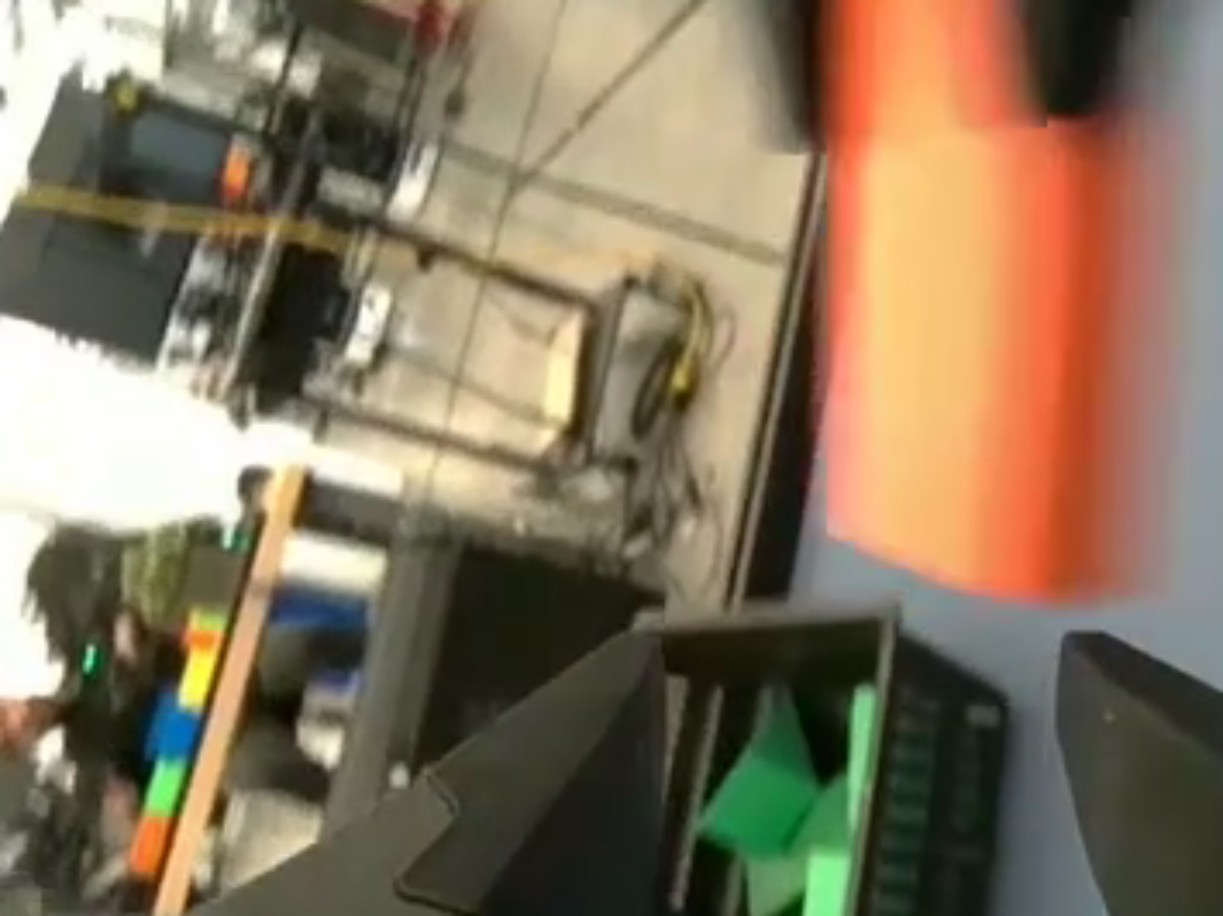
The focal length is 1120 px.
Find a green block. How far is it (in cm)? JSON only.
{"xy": [766, 793], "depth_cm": 33.7}
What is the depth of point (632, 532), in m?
2.611
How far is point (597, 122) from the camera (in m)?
3.960
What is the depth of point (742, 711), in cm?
39.9
